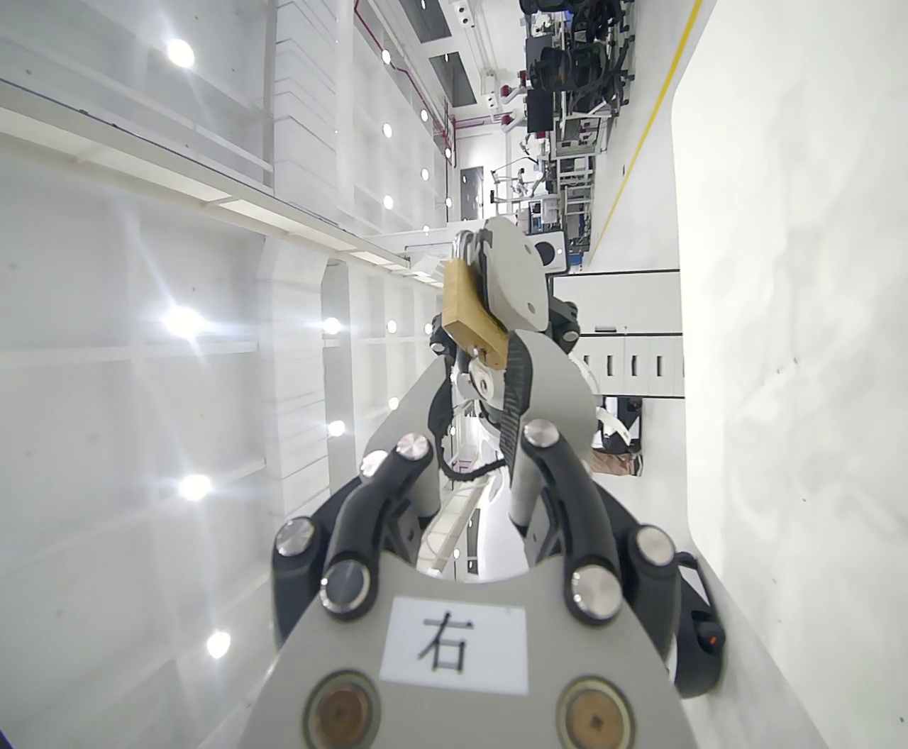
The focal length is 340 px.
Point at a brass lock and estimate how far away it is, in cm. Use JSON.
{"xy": [468, 315], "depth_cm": 17.3}
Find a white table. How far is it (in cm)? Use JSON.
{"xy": [796, 319], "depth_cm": 27.6}
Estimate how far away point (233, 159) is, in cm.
356.3
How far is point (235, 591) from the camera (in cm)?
368.6
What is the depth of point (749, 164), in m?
0.330
